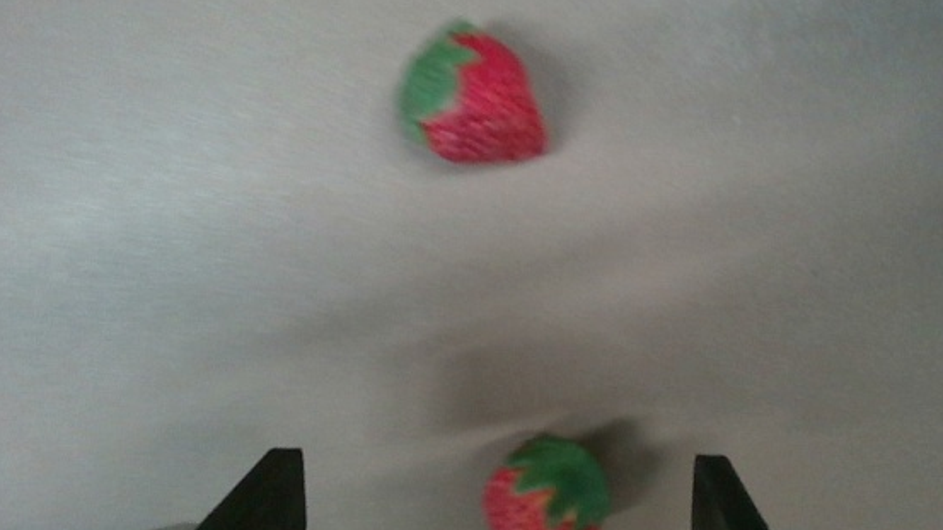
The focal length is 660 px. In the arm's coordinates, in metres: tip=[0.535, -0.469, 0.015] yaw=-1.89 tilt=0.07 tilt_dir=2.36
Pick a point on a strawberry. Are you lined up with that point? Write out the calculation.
Strawberry: at (546, 501)
Going straight down, the gripper lands at: (499, 492)
Error right in the picture ≈ 0.011 m
Error up in the picture ≈ 0.001 m
Picture right, in the arm's axes = (cos(yaw), sin(yaw)) = (cos(-1.89), sin(-1.89)) = (-0.314, -0.949)
Picture up, in the arm's axes = (-sin(yaw), cos(yaw)) = (0.949, -0.314)
Move = error right * picture right + error up * picture up = 0.011 * (-0.314, -0.949) + 0.001 * (0.949, -0.314) = (-0.003, -0.011) m
Target = tip + move = (0.535, -0.469) + (-0.003, -0.011) = (0.532, -0.480) m
Length of the move = sqrt((-0.003)^2 + (-0.011)^2) = 0.011 m
Lined up (within 0.02 m)? 0.011 < 0.02, so yes
